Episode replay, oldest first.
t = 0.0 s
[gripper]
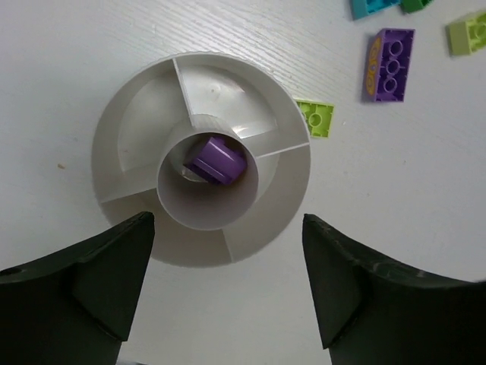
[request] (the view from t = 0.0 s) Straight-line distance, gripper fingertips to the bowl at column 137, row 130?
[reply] 152 mm
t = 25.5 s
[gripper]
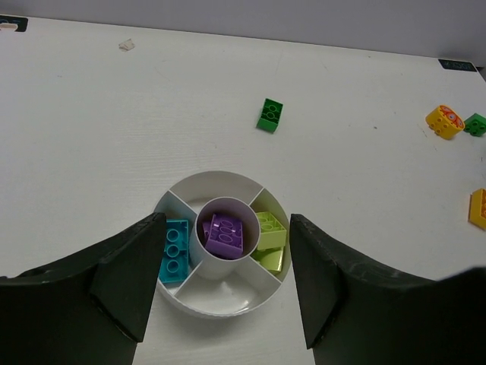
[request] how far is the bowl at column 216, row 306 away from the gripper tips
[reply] 234 mm
